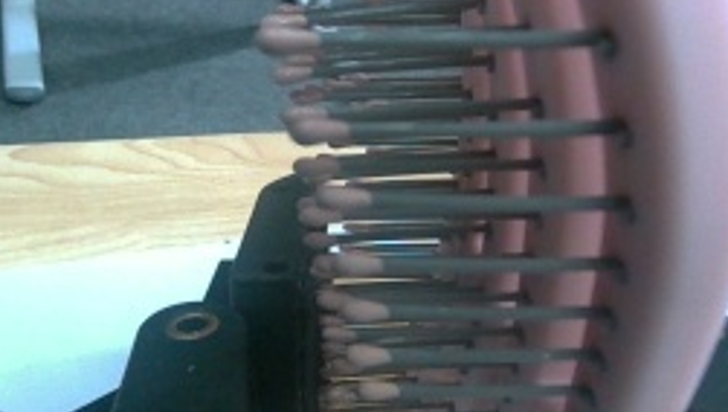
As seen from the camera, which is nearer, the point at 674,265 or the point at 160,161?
the point at 674,265

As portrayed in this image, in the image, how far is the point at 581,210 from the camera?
57 mm

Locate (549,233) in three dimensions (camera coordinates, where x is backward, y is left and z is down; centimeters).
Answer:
(-6.1, -1.8, 0.3)

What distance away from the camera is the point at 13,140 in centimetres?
113.6

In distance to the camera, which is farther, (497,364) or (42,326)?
(42,326)

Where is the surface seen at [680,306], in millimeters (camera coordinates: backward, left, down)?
(-56, -28, 9)

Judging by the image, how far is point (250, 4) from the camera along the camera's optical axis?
173.0cm

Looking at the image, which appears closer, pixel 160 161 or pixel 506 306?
pixel 506 306

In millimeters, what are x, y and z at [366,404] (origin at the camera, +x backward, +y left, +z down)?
(-79, 0, 25)

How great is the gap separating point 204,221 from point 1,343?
11.2cm

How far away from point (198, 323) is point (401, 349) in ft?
0.081

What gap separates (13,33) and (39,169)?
3.907 ft

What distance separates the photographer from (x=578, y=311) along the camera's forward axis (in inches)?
2.41

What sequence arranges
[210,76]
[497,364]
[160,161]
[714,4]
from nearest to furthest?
[714,4] → [497,364] → [160,161] → [210,76]

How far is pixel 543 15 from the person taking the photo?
5.6 cm

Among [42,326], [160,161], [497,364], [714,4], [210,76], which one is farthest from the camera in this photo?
[210,76]

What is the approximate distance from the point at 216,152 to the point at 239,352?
0.295 m

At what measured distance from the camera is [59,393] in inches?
8.34

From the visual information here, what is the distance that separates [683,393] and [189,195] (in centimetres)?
28.8

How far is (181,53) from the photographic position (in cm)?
147.9

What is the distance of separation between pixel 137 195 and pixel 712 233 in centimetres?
29.5

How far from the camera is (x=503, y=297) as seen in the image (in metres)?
0.068

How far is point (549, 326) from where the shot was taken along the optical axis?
0.209ft
